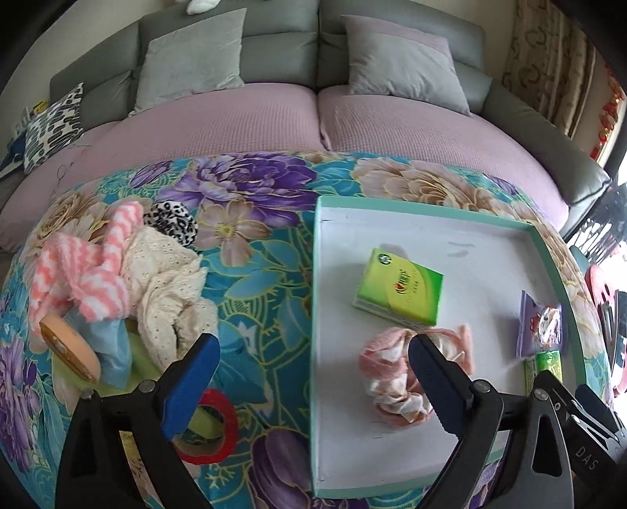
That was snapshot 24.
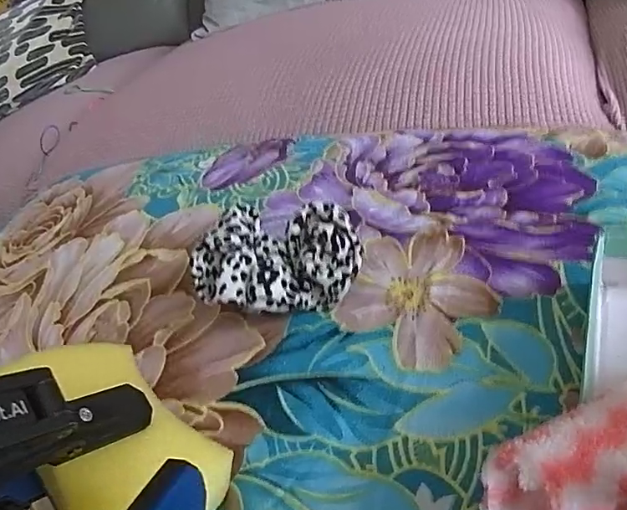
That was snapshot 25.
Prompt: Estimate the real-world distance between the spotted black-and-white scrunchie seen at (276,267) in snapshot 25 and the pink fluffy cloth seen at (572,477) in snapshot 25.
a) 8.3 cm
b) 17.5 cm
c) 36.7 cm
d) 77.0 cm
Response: b

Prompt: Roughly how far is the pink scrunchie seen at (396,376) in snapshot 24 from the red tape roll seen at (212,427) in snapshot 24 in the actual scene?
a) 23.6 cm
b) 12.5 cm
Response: b

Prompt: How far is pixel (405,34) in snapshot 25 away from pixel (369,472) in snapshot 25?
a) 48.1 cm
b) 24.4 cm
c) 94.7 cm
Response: a

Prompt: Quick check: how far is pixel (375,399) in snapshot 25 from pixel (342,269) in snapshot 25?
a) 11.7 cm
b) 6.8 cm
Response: b

